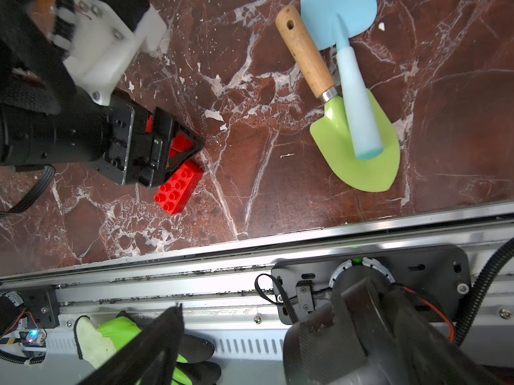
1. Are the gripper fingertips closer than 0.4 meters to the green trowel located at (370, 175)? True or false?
True
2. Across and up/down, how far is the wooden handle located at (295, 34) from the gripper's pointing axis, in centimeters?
The gripper should go 1.1 centimeters to the right and 12.1 centimeters up.
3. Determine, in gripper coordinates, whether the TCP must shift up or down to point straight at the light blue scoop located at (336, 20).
The gripper should go up.
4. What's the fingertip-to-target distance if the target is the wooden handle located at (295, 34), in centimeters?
About 21.9 centimeters.
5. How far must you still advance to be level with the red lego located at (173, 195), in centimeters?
17.8 centimeters along the approach axis.
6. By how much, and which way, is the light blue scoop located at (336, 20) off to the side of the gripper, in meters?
From here, 0.053 meters to the right.
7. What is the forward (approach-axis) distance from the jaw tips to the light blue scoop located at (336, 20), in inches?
About 8.0 inches along the axis.
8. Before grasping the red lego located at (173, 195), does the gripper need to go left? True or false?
True
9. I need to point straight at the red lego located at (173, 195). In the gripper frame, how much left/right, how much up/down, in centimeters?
The alignment correction needed for the red lego located at (173, 195) in the end effector's frame is 13.6 centimeters to the left and 3.5 centimeters down.
